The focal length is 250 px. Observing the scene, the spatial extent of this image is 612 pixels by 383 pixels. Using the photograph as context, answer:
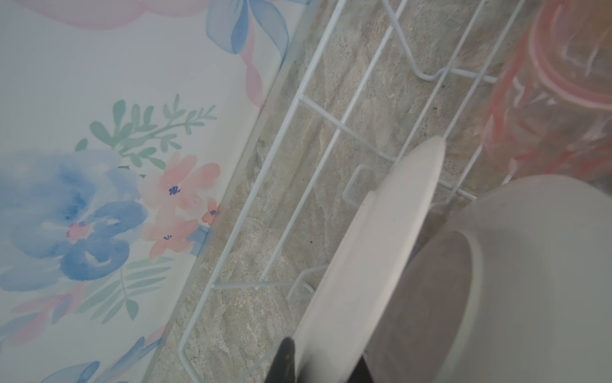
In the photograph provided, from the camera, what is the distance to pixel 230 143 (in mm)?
354

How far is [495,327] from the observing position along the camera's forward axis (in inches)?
3.04

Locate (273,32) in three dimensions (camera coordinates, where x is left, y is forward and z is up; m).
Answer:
(0.040, 0.330, 0.187)

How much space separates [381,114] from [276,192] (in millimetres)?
146

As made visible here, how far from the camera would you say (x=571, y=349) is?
0.059 m

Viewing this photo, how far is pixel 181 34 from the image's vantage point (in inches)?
10.33

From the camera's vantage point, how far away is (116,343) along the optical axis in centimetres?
36.0

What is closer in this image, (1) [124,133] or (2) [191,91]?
(1) [124,133]

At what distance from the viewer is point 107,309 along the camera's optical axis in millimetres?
328

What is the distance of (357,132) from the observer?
10.35 inches

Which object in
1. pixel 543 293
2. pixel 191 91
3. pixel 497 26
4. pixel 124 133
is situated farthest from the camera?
pixel 191 91

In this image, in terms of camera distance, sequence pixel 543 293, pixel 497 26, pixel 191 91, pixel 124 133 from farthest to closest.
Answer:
pixel 191 91
pixel 124 133
pixel 497 26
pixel 543 293

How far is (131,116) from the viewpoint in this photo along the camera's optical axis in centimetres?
26.1

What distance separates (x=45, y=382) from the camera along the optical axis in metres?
0.309

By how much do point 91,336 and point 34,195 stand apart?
20.6cm

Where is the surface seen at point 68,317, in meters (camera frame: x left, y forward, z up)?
(0.283, 0.297, -0.140)

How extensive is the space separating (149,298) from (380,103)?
1.311ft

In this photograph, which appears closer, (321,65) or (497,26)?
(497,26)

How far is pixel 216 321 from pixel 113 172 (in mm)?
210

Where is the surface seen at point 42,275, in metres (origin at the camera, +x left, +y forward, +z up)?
(0.273, 0.262, -0.081)

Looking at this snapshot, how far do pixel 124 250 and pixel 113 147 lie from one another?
0.405ft

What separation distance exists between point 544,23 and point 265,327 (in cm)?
32.1
